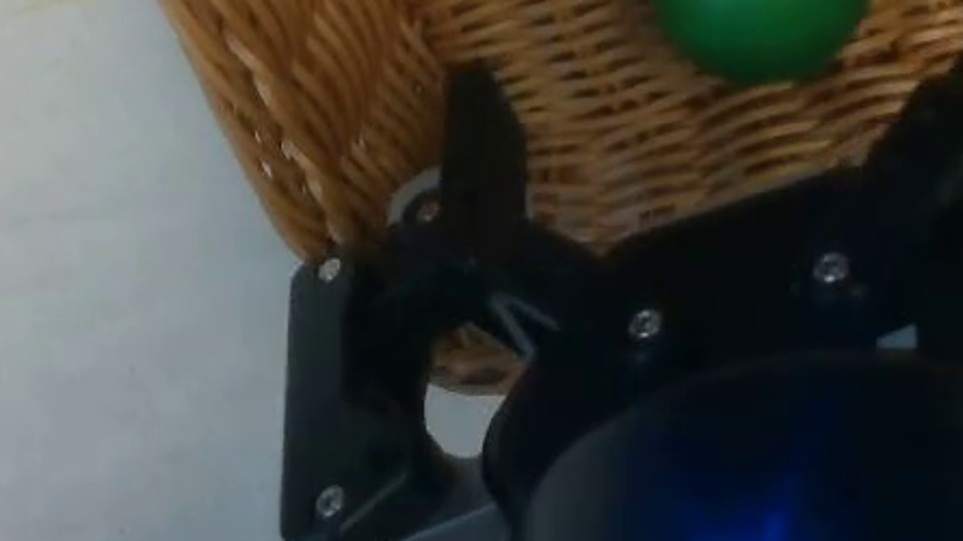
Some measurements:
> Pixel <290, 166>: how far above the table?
6.2 centimeters
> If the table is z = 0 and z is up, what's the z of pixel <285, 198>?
6.3 centimeters
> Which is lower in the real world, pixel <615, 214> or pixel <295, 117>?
pixel <615, 214>
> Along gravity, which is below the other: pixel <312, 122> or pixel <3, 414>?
pixel <3, 414>
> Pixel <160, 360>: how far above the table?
0.0 centimeters
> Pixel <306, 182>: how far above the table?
6.0 centimeters
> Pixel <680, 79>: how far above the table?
1.5 centimeters
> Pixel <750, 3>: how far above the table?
4.6 centimeters
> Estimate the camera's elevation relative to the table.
28.3 centimeters
